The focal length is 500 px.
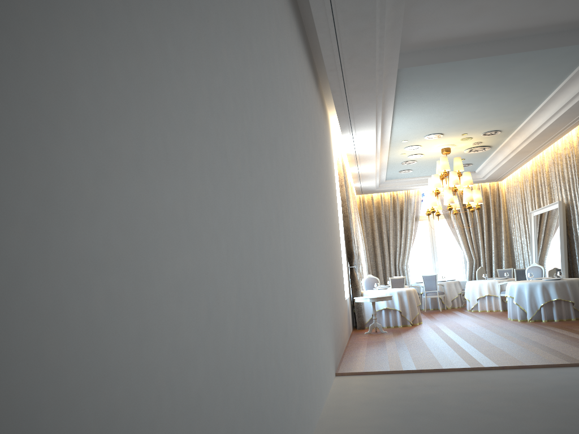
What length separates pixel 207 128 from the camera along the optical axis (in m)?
2.07

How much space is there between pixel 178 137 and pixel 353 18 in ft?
14.4

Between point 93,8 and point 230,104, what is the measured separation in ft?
4.09

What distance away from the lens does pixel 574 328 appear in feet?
29.9

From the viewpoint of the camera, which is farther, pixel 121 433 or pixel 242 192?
pixel 242 192

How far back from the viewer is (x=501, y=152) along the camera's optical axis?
44.6 feet

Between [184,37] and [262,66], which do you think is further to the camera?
[262,66]

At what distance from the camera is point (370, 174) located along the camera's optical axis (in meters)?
14.4

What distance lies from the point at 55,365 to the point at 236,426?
4.21 feet

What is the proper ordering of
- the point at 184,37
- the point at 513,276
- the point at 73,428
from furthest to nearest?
the point at 513,276 > the point at 184,37 > the point at 73,428

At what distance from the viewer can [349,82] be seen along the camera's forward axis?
24.2 ft

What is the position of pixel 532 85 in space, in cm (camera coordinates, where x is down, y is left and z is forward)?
(-231, -426, 879)

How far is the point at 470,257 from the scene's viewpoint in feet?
55.6

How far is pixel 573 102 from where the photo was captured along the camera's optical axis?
30.1 feet

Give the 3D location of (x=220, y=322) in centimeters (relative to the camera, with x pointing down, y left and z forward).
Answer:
(42, 28, 201)

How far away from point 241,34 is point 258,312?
61.7 inches

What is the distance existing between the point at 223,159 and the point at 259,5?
175 cm

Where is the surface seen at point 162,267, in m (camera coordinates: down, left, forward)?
(0.15, 0.38, 1.51)

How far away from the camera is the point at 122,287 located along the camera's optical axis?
4.15 ft

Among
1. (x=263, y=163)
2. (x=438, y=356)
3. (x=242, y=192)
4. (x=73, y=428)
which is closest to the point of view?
(x=73, y=428)

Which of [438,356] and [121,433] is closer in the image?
[121,433]

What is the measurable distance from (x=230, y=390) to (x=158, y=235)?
88cm

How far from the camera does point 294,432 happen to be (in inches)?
133
